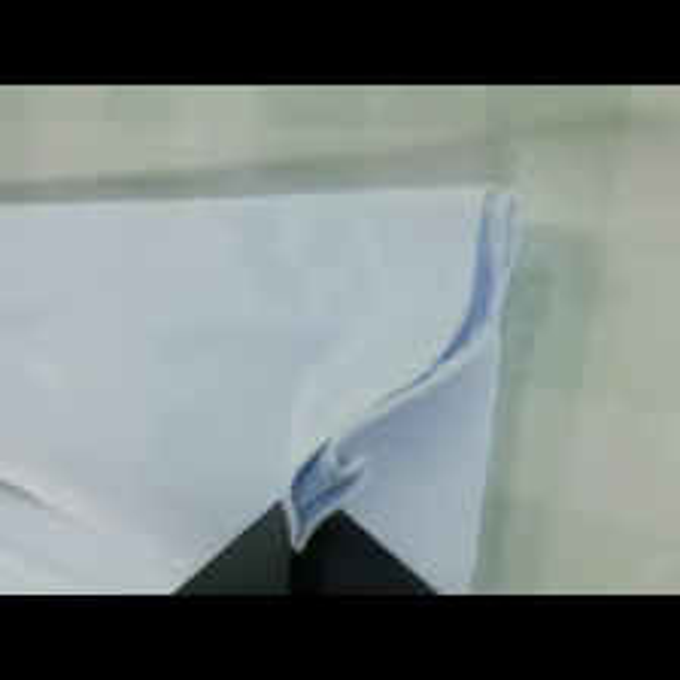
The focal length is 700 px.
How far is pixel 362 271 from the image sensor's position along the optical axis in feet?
0.784

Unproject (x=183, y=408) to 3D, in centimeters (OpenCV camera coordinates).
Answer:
(-4.5, 1.2, 28.0)

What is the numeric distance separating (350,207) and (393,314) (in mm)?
39

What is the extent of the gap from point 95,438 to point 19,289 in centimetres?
7.3

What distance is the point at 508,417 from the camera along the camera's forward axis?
0.761ft

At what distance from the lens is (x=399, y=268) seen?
233mm

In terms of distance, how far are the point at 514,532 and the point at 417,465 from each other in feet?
0.131

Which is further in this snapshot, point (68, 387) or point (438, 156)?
point (68, 387)

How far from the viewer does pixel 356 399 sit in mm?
249

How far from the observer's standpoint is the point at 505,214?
0.213 metres

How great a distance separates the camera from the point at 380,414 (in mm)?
246

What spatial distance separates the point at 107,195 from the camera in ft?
0.969

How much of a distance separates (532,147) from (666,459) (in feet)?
0.333

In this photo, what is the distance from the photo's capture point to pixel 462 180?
0.717 feet

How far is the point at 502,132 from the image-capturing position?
208 mm

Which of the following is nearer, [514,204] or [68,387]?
[514,204]

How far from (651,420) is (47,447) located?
24.2cm

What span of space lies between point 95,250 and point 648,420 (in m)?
0.213

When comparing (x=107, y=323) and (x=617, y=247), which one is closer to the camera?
(x=617, y=247)

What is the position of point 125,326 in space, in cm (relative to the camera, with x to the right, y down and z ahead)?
(-6.9, -2.1, 28.5)

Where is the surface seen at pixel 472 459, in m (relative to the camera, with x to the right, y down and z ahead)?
(0.061, 0.028, 0.240)
